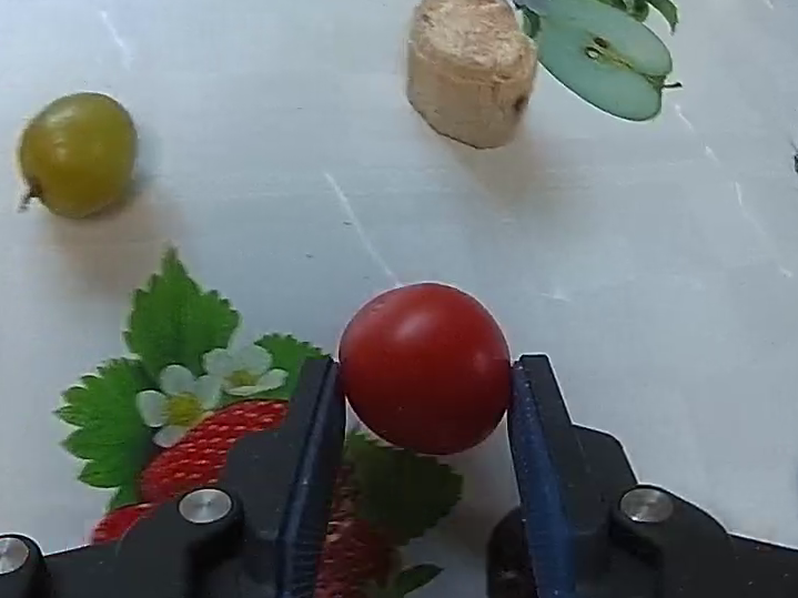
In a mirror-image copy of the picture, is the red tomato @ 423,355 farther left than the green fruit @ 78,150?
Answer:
yes
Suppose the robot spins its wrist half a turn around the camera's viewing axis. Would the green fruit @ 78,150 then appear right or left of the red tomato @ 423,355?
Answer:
right
